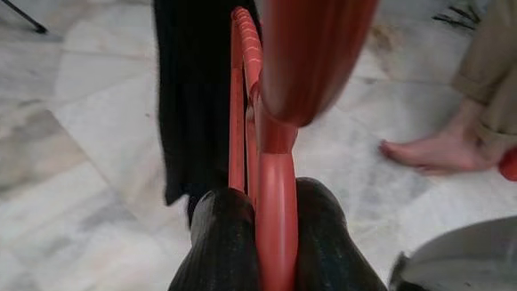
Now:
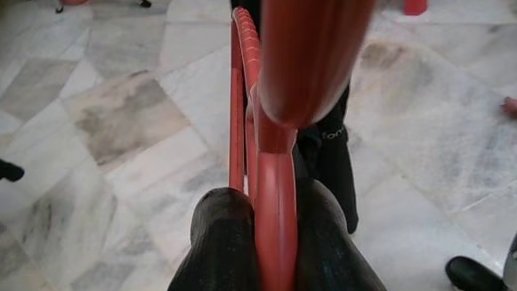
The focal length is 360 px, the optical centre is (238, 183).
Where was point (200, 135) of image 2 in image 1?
[99, 171]
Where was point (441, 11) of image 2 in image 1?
hidden
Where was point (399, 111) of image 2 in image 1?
[296, 150]
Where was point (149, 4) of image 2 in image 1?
[43, 30]
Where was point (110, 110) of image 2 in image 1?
out of view
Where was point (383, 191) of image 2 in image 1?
hidden
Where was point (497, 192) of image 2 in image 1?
[380, 224]
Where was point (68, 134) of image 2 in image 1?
out of view
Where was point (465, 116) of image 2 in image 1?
[351, 155]
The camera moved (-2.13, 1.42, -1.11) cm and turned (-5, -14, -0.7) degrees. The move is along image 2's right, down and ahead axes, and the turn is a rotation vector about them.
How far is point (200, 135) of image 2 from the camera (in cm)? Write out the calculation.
Same point in image 1: (99, 171)
Lens distortion: small
With the camera's turn undone = (99, 171) rotated by (5, 14, 0.7) degrees = (193, 140)
Disparity in x = 193 − 200 = -7 px, too small to triangulate
Estimated depth ≈ 102.6 cm
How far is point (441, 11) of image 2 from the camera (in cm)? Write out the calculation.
Same point in image 1: hidden, so can't triangulate
Estimated depth ≈ 102.2 cm
